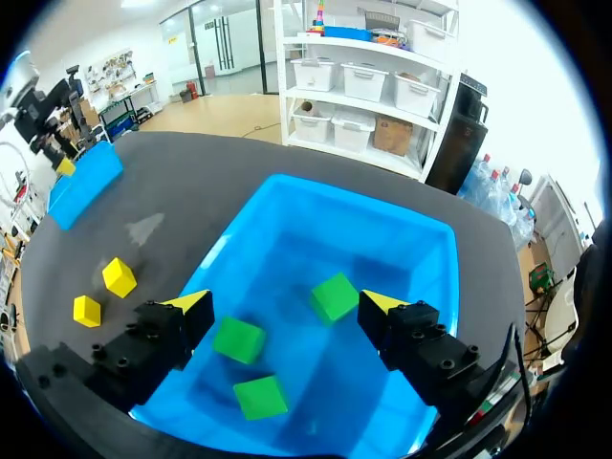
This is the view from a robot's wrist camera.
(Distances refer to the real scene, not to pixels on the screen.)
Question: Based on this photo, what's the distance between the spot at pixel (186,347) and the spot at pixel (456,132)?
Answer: 1.52 metres

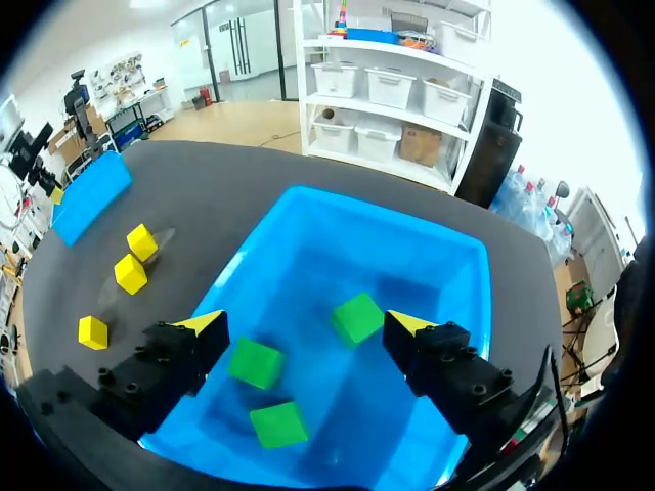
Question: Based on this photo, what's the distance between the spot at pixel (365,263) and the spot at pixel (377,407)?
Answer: 0.13 metres

